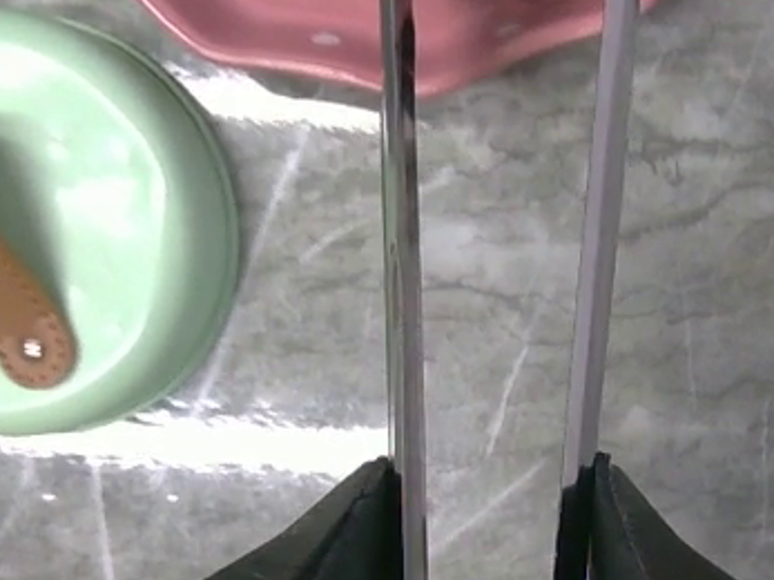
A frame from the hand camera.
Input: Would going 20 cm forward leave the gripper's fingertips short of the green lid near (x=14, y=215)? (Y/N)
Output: N
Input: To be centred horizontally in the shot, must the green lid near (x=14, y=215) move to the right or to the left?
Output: right
